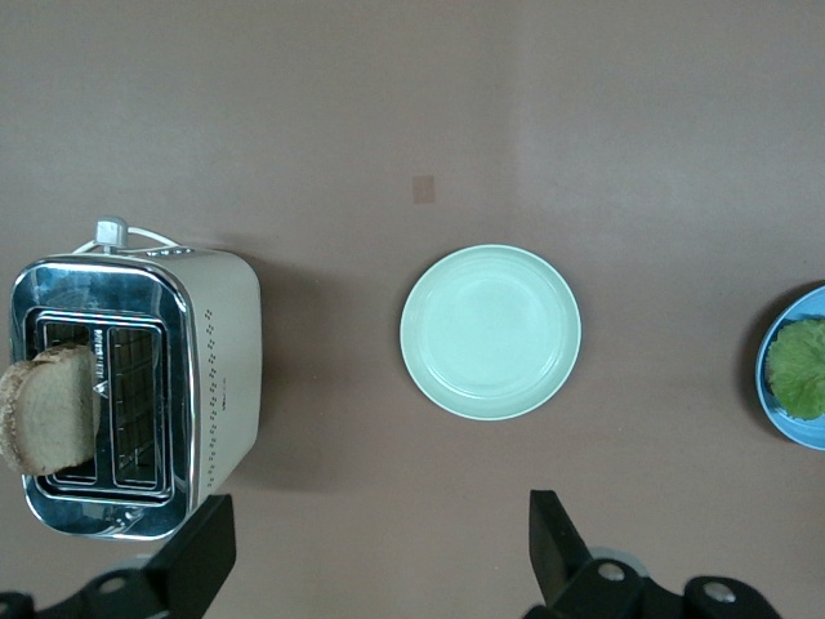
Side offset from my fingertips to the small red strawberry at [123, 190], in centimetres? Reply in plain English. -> I can't find the small red strawberry in this picture.
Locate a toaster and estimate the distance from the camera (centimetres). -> [221, 374], 45.6 cm
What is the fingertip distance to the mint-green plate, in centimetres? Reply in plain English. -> Looks like 41.8 cm.
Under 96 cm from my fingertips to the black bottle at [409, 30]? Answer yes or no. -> I can't tell, because I don't see any black bottle.
